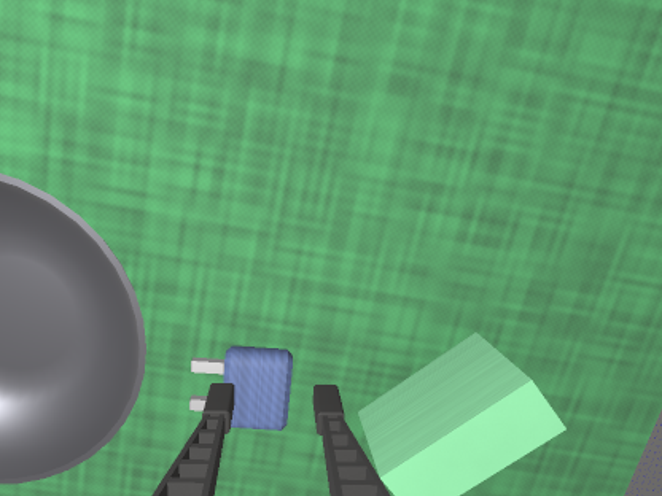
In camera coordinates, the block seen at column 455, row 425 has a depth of 7.2 in.
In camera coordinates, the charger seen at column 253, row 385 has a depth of 7.8 in.
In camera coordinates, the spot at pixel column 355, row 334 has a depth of 8.5 in.
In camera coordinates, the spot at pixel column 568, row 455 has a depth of 9.9 in.
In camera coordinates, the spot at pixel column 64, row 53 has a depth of 6.6 in.
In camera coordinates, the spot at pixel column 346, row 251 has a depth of 8.1 in.
